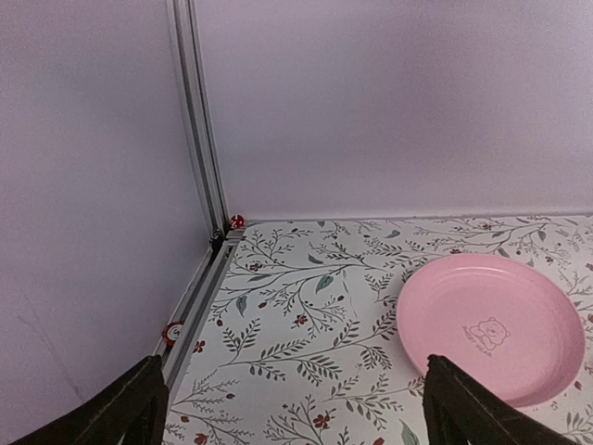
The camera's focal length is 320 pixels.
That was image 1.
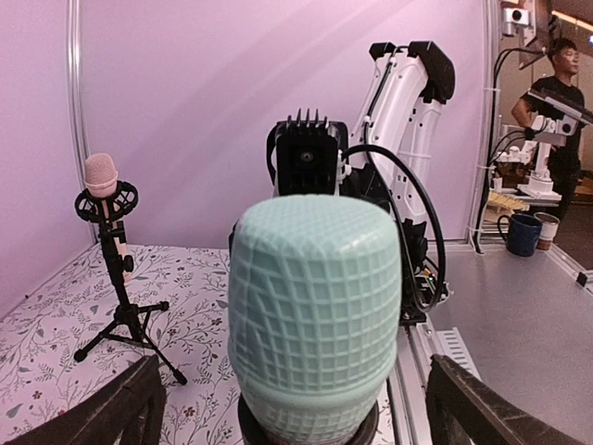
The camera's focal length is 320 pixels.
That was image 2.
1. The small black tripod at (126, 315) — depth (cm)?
38.3 cm
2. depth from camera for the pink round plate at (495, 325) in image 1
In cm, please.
25.8 cm
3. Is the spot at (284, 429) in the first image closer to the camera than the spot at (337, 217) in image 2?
no
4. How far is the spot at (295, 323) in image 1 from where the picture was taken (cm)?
30.8 cm
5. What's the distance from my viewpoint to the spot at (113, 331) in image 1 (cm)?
26.6 cm
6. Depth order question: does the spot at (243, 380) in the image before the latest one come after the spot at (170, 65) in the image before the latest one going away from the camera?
no
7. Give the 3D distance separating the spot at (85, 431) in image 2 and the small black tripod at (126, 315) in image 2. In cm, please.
38.9 cm
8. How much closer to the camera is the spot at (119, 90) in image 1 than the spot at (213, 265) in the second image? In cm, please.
38.2 cm
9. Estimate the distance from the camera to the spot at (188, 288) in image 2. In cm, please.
57.9 cm
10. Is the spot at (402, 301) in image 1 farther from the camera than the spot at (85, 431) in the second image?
yes
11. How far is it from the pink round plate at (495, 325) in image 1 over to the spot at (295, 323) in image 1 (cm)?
20.6 cm
